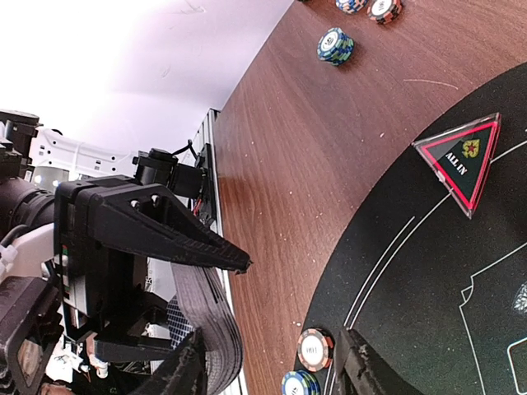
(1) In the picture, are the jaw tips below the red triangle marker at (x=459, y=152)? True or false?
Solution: True.
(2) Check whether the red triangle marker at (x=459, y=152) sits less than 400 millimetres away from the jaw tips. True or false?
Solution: True.
